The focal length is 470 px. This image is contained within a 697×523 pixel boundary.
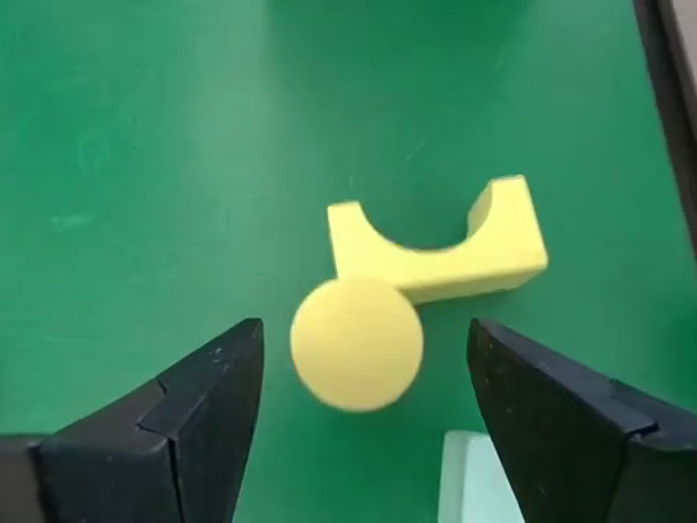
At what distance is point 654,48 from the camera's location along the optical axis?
0.194m

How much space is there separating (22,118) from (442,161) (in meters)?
0.165

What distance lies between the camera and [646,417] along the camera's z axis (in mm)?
64

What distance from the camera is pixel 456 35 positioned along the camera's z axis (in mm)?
193

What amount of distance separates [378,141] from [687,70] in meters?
0.124

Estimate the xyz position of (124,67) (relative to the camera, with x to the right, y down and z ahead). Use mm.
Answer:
(-91, -79, 186)

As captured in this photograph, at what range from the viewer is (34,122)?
17.8cm

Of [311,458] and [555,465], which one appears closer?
[555,465]

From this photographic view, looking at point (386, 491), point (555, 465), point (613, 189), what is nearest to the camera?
point (555, 465)

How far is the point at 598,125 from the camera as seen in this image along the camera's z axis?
182mm

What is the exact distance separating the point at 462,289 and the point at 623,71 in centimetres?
11.5

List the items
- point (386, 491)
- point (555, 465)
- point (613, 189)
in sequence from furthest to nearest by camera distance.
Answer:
1. point (613, 189)
2. point (386, 491)
3. point (555, 465)

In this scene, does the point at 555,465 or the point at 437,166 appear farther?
the point at 437,166

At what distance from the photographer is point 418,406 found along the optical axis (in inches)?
6.00

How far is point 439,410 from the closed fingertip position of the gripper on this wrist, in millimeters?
57

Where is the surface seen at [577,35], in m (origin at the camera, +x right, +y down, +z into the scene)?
(0.091, -0.091, 0.193)

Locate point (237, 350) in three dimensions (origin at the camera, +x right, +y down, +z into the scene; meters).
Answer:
(-0.021, 0.017, 0.087)

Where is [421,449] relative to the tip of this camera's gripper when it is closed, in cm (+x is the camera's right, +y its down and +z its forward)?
(1.9, 3.9, 3.9)

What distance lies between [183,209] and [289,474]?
0.098m

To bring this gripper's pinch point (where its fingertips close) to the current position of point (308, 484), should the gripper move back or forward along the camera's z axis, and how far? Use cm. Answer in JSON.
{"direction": "forward", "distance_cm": 3.5}

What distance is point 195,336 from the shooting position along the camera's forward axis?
157 millimetres

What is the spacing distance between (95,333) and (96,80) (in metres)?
0.102

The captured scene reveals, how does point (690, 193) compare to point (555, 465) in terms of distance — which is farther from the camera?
point (690, 193)

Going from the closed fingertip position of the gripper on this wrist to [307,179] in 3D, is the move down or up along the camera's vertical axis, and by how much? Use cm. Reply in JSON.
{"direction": "up", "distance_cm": 5.1}

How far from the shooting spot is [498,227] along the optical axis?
0.138 m

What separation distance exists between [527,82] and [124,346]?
0.179 meters

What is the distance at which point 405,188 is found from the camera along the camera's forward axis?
174 millimetres
